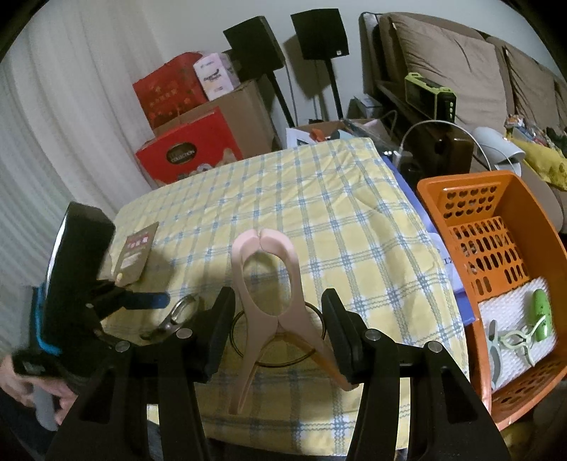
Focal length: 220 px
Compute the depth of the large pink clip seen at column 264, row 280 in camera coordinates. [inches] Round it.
About 8 inches from the camera.
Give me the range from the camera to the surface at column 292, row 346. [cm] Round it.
That's 15 centimetres.
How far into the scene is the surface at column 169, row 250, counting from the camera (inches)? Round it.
About 11 inches from the camera.
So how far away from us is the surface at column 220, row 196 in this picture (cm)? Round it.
32 centimetres or so.
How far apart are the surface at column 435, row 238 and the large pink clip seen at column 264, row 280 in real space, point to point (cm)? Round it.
Roughly 18 centimetres.
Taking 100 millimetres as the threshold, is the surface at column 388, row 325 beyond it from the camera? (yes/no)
yes
